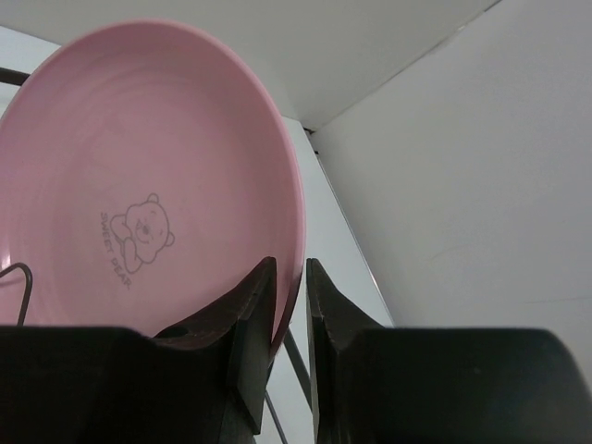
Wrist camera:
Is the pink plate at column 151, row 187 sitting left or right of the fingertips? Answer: left
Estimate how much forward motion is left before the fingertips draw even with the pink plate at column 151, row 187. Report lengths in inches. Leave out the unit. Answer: 1.9
